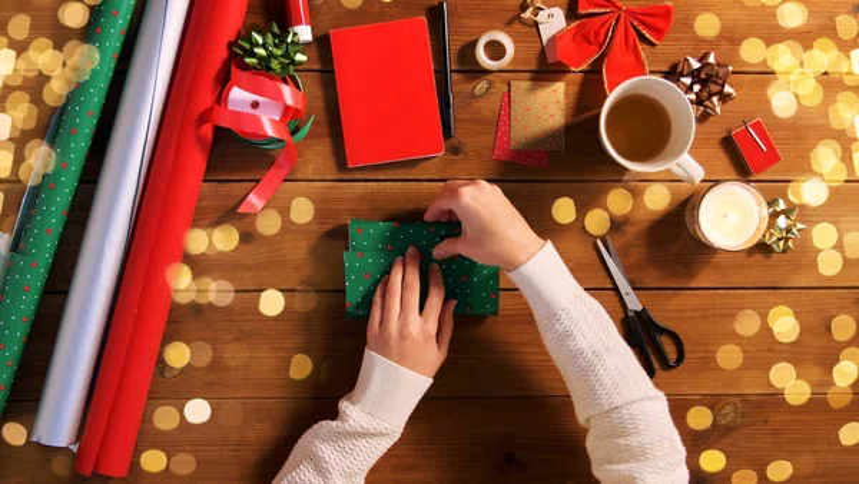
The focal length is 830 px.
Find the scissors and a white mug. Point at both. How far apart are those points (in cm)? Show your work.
Scissors: at (640, 317), depth ≈ 96.0 cm
White mug: at (679, 129), depth ≈ 91.2 cm
Difference across the image ≈ 21.2 cm
Depth difference = 96.0 − 91.2 = 4.8 cm
Straight-line distance = √(difference across the image² + depth difference²) = √(21.2² + 4.8²) = 21.7 cm
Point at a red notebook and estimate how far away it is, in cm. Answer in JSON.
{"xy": [387, 92], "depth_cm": 95.1}
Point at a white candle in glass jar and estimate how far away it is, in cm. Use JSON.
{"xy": [729, 216], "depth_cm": 94.8}
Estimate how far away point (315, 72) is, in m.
0.951
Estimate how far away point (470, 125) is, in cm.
96.2
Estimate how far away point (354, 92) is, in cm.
94.9
